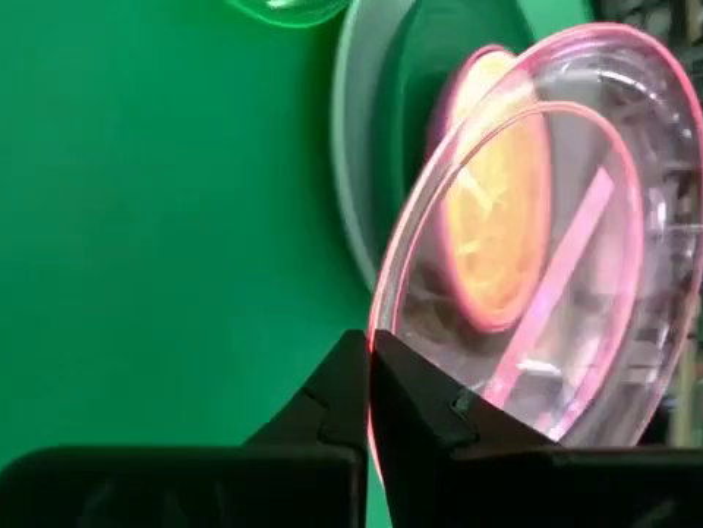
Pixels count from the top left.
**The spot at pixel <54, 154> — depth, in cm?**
approximately 15.1 cm

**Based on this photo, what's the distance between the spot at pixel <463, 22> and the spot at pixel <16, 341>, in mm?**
approximately 313 mm

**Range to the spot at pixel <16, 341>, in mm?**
approximately 143 mm

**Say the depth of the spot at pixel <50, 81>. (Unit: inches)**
approximately 5.9 in

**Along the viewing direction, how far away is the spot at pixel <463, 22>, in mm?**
approximately 321 mm

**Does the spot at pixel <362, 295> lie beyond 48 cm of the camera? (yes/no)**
no

